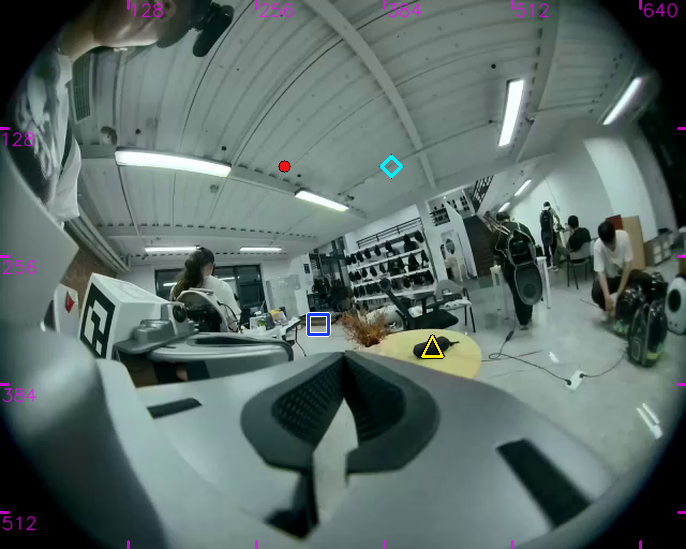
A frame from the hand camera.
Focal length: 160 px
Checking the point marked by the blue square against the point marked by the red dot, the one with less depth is the point marked by the red dot.
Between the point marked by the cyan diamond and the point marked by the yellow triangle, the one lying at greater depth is the point marked by the cyan diamond.
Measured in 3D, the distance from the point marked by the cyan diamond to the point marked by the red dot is 1.71m.
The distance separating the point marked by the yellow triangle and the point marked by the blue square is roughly 4.66m.
